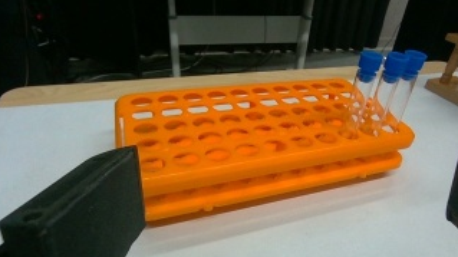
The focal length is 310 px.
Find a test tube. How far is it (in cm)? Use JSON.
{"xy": [398, 105], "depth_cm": 26.1}
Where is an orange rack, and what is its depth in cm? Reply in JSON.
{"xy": [239, 142], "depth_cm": 23.8}
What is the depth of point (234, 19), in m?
1.679
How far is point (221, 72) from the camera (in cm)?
198.5
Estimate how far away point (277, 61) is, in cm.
223.6
